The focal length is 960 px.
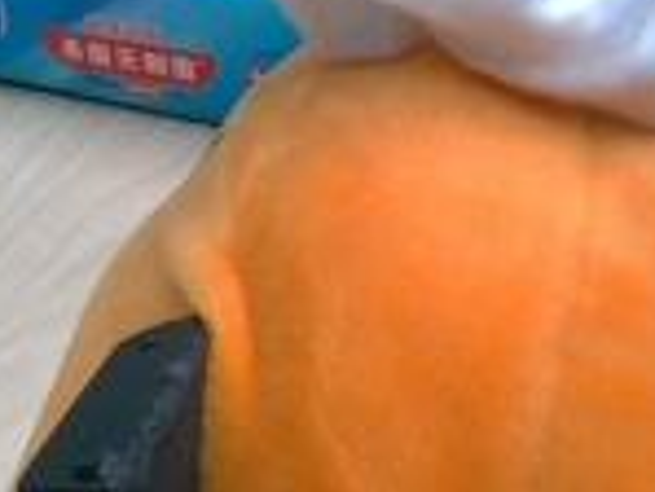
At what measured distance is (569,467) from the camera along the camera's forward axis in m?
0.07

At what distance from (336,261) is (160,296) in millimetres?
21

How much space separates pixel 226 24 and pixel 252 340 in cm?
22.8

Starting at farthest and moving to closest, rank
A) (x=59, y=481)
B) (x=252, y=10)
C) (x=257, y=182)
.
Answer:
(x=252, y=10) → (x=257, y=182) → (x=59, y=481)

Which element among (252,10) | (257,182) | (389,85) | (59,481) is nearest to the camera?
(59,481)

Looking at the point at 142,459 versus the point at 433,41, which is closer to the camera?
the point at 142,459

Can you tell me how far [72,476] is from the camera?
6.9 cm

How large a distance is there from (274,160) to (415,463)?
0.03 m

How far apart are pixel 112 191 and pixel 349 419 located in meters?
0.24

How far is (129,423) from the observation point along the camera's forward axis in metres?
0.07

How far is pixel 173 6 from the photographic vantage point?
30.1 cm

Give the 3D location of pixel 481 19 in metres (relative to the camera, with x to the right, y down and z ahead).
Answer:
(0.017, -0.025, 0.107)

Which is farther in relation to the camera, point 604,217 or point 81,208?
point 81,208

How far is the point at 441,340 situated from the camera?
0.08 m

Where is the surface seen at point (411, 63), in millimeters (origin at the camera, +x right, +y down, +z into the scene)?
(10, -22, 117)

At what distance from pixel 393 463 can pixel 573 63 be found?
55mm

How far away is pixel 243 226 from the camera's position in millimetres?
89

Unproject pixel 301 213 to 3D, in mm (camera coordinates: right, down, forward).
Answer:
(-2, -3, 87)

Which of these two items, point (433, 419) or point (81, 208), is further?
point (81, 208)

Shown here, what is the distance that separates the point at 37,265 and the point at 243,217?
20.2 centimetres

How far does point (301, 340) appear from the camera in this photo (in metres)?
0.08

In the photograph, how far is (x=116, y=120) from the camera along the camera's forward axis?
0.33 metres

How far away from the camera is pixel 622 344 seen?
8.0cm
